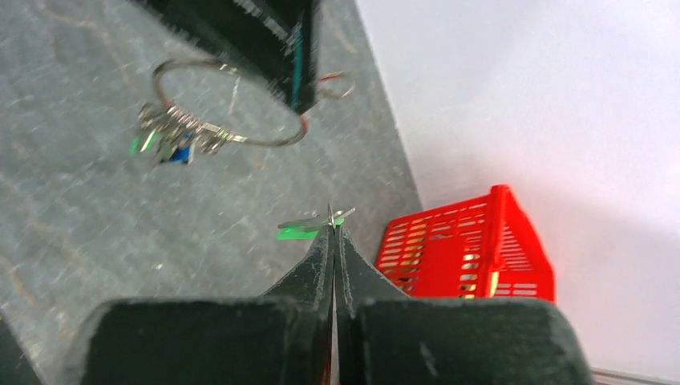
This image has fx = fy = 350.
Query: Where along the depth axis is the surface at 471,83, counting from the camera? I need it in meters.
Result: I'd estimate 0.677 meters.
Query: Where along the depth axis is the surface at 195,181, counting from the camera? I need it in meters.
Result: I'd estimate 0.428 meters.
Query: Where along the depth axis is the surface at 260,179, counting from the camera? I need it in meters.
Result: I'd estimate 0.499 meters.
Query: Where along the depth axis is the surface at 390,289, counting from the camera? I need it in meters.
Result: I'd estimate 0.082 meters.
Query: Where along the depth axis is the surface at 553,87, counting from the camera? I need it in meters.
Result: I'd estimate 0.603 meters.
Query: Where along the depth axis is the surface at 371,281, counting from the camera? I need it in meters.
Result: I'd estimate 0.087 meters.
